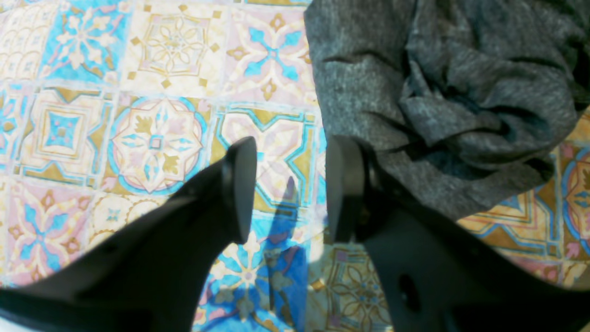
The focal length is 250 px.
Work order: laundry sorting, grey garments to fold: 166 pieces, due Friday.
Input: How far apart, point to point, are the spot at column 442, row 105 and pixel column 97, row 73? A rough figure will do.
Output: 28 cm.
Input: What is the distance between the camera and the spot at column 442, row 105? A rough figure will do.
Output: 16 cm.
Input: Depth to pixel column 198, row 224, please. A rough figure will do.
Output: 8 cm.
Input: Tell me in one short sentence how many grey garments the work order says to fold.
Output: The work order says to fold 166 pieces.
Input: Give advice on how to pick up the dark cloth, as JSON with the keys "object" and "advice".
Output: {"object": "dark cloth", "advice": "Pinch a raised fold between the fingertips and lift slowly so the fabric doesn't slip."}
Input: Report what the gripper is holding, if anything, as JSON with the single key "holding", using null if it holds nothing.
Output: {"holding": null}
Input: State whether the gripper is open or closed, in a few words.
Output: The gripper is open.
